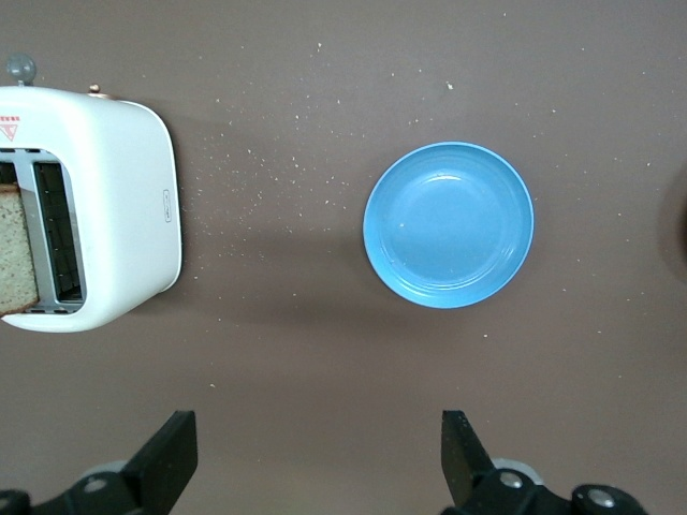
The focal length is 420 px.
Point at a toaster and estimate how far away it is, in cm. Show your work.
Location: (89, 158)
Opposite edges: (89, 94), (92, 327)
Span in pixels = √((92 − 89)² + (327 − 94)²) = 233 px
True span ≈ 21.4 cm
Depth = focal length × true span / span in pixels = 420 × 21.4 / 233 = 38.6 cm
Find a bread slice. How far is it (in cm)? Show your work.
Location: (17, 274)
Opposite edges: (19, 188), (19, 311)
Span in pixels = 311 − 188 = 123 px
True span ≈ 10.9 cm
Depth = focal length × true span / span in pixels = 420 × 10.9 / 123 = 37.2 cm
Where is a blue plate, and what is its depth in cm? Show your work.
Location: (449, 222)
Opposite edges: (364, 224), (532, 224)
Span in pixels = 532 − 364 = 168 px
True span ≈ 19.7 cm
Depth = focal length × true span / span in pixels = 420 × 19.7 / 168 = 49.2 cm
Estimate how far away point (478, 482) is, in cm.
11.0
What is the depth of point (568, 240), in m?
0.510
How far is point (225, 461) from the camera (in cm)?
61.4
